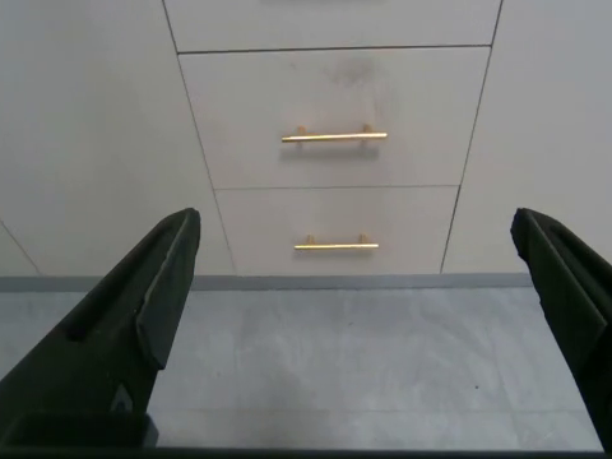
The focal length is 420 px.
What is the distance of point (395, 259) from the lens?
875 millimetres

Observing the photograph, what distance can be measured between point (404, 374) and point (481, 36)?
0.611 meters

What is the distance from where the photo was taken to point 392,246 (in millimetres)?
848

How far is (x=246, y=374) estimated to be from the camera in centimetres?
84.6

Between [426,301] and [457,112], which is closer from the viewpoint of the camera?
[457,112]

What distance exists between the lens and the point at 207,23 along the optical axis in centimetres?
55.1

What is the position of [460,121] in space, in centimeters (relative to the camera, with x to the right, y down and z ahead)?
(24.4, -17.0, 64.7)

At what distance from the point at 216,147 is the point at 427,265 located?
501 millimetres

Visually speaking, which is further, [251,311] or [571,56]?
[251,311]

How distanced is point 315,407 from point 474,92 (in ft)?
2.031

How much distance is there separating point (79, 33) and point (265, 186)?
0.343 m

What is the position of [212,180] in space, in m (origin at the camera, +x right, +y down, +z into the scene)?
(-0.161, -0.086, 0.738)

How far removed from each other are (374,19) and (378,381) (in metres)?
0.637

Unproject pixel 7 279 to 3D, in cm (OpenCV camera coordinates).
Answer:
(-68.4, 11.5, 99.7)

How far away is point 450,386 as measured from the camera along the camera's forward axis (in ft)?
2.622

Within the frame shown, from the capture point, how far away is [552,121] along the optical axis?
2.119 feet

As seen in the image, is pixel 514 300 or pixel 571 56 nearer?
pixel 571 56

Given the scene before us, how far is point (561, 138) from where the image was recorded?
668 millimetres

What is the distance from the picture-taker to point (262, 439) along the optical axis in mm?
769

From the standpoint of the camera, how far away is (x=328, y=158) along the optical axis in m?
0.699

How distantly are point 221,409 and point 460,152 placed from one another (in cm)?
64.2
